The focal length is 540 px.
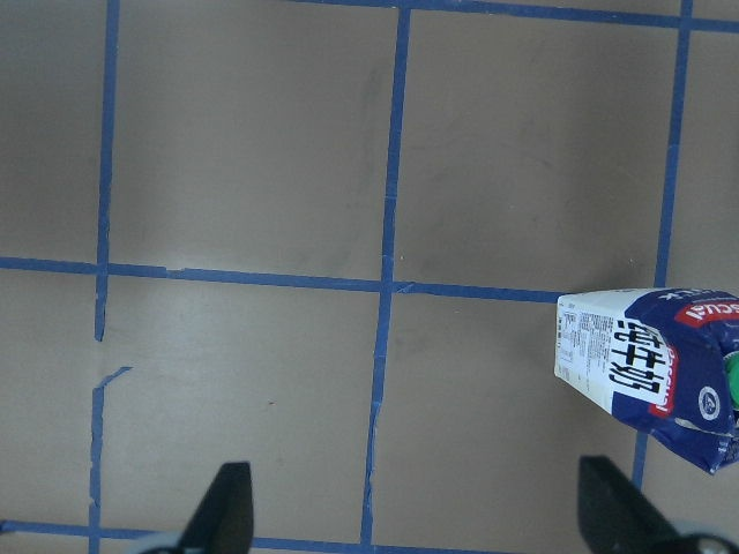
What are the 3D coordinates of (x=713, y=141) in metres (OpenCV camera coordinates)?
(0.290, -0.115, 0.454)

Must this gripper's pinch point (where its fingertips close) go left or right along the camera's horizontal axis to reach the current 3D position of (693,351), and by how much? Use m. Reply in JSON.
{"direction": "right", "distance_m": 0.168}

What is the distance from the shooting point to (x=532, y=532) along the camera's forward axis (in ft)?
1.579

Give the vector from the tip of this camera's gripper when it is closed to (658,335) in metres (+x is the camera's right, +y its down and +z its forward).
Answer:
(0.163, -0.022, 0.166)

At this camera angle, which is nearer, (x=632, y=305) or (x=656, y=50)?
(x=632, y=305)

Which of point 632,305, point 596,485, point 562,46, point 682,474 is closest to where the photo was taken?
point 596,485

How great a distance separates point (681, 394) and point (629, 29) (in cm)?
30.9

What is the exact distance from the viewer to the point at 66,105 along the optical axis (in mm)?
448

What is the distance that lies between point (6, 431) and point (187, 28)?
1.257 feet

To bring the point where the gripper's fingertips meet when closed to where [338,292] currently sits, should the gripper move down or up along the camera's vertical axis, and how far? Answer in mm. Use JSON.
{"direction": "up", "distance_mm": 44}

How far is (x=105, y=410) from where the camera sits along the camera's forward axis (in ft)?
1.541

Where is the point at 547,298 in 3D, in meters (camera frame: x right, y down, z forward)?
(0.152, 0.018, 0.464)

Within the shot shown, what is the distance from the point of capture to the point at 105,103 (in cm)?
44.9

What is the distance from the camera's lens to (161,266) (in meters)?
0.460

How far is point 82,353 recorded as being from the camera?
1.527ft

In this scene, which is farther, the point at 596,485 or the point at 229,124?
the point at 229,124

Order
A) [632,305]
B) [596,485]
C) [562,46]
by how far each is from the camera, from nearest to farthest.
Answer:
[596,485]
[632,305]
[562,46]

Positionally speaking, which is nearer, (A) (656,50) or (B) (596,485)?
(B) (596,485)

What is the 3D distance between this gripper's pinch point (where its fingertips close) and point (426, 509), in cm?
35.4

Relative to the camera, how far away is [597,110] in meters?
0.451

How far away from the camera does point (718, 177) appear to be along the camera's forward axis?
0.457m

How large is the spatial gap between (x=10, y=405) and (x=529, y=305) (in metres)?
0.462

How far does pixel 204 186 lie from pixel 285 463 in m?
0.251

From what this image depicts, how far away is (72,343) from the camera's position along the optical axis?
0.465 metres

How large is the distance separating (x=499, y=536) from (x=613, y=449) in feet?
0.420

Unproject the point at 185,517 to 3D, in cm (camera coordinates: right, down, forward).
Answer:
(-16.6, 21.5, 47.8)

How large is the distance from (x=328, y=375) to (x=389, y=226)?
0.459 feet
